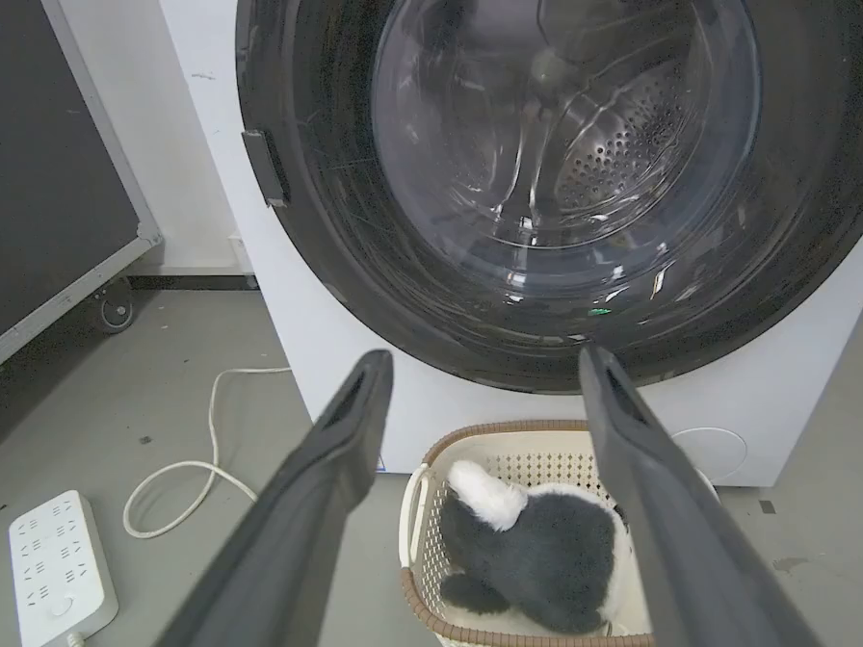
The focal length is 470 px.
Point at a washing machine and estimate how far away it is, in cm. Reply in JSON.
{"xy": [565, 174], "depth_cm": 43.2}
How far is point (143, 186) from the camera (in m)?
1.02
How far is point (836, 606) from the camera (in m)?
0.52
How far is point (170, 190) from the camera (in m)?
1.02
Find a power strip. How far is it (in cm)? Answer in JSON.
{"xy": [65, 590], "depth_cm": 54.7}
